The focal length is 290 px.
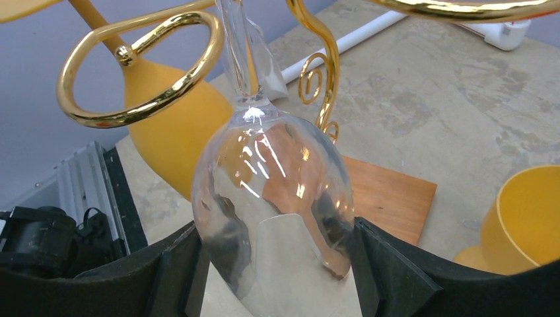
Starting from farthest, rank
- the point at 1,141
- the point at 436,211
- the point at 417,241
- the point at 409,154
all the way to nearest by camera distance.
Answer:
the point at 1,141
the point at 409,154
the point at 436,211
the point at 417,241

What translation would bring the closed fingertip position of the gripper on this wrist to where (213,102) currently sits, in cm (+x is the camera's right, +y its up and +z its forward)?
(-4.8, 6.8, 5.1)

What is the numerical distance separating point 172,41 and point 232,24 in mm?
560

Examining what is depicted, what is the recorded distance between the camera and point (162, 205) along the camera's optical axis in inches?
18.80

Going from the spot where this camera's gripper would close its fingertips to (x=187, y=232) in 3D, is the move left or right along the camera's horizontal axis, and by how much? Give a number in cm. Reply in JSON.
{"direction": "left", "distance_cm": 3.5}

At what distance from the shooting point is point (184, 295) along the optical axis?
0.096 m

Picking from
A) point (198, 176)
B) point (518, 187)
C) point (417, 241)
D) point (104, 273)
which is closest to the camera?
point (104, 273)

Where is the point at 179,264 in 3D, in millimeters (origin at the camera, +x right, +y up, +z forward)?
(-34, -33, 91)

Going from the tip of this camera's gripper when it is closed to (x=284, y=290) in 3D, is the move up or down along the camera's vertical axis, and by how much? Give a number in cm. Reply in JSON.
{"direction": "down", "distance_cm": 2.3}

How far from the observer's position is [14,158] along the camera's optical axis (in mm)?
545

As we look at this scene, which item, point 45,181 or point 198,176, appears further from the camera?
point 45,181

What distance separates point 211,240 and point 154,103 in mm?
57

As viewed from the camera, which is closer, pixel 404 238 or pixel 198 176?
pixel 198 176

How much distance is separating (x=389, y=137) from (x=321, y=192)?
1.204ft

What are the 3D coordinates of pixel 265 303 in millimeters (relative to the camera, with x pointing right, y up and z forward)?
(-8, -54, 110)

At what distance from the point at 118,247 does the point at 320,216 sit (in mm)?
454

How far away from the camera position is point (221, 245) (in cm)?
10.5

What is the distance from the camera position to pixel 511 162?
14.51 inches

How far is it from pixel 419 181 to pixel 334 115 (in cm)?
18.2

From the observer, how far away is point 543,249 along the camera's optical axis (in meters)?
0.239

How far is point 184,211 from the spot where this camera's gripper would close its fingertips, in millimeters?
355

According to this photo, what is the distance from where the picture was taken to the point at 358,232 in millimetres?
118

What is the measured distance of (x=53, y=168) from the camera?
59.5 cm

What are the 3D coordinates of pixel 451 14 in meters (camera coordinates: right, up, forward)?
(0.036, 0.032, 0.061)

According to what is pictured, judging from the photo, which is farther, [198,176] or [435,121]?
[435,121]

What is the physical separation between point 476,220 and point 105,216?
0.563 meters

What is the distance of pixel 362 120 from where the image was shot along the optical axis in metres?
0.467
